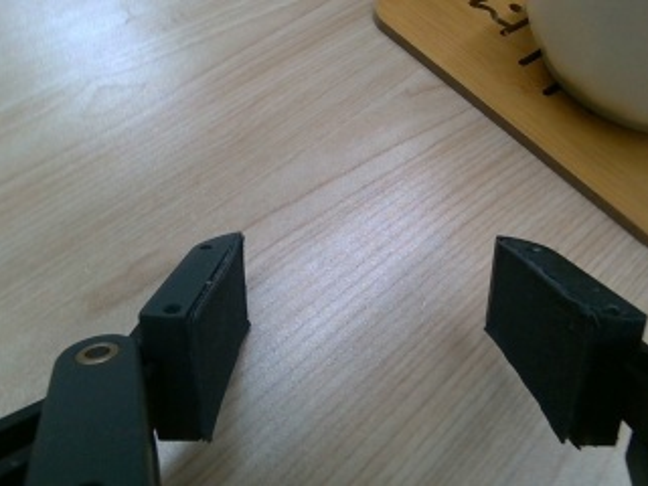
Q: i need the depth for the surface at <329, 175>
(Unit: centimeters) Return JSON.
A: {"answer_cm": 13.1}
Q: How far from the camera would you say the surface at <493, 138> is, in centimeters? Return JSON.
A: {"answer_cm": 14.4}
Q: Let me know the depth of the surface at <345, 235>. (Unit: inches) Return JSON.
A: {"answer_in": 4.8}
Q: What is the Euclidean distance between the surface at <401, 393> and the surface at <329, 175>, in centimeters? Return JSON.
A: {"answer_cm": 6.4}
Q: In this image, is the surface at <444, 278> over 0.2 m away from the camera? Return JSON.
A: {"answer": false}
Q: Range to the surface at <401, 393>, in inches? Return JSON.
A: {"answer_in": 4.0}
